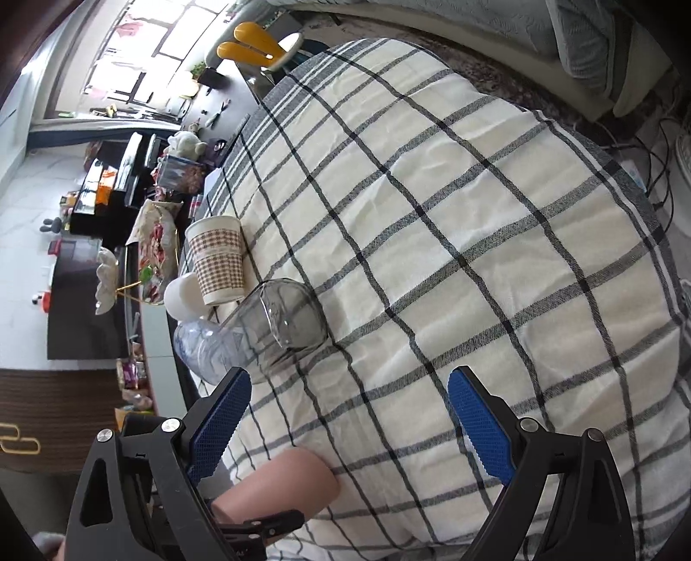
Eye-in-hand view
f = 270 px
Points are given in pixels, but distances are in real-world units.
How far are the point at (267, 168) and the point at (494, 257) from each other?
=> 0.273 m
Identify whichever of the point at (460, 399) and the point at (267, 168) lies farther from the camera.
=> The point at (267, 168)
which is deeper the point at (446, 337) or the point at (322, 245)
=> The point at (322, 245)
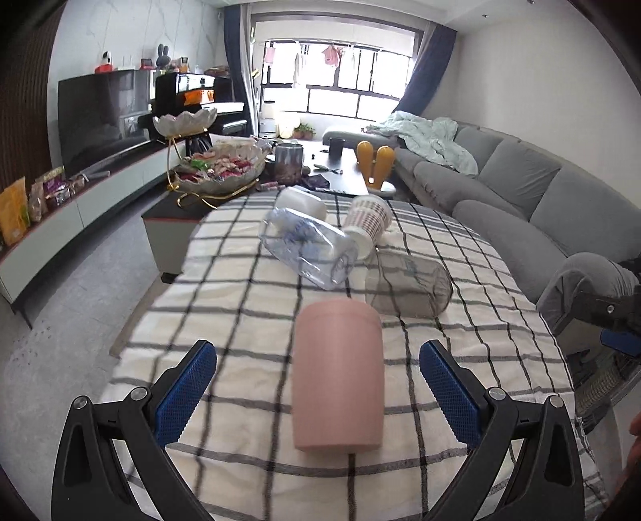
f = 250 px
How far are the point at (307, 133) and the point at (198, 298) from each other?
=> 4.786 m
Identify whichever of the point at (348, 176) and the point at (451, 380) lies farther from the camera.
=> The point at (348, 176)
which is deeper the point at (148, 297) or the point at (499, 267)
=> The point at (148, 297)
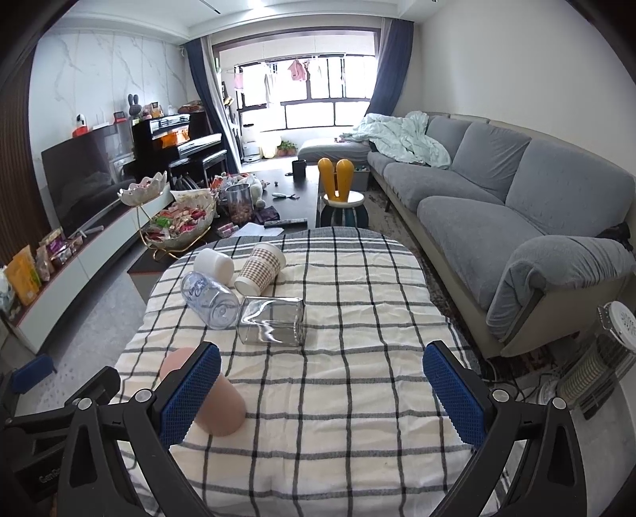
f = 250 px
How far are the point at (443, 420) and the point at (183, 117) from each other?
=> 3.521 m
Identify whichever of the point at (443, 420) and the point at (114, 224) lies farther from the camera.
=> The point at (114, 224)
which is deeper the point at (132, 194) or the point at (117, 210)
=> The point at (117, 210)
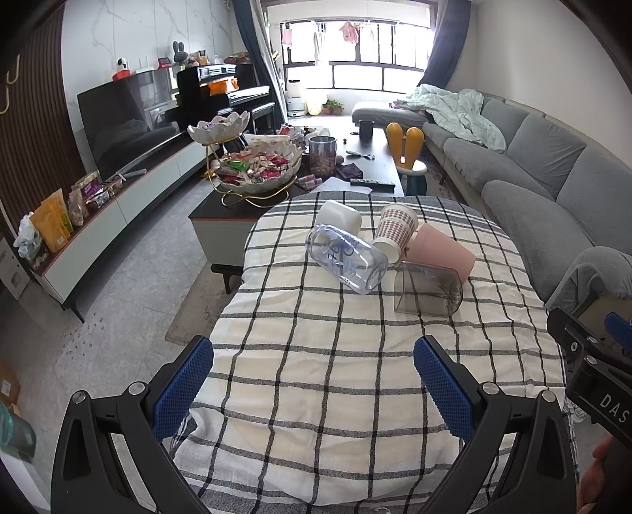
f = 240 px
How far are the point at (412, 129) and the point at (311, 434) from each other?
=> 1.404 m
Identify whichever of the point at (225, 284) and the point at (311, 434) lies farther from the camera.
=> The point at (225, 284)
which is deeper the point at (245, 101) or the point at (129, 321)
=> The point at (245, 101)
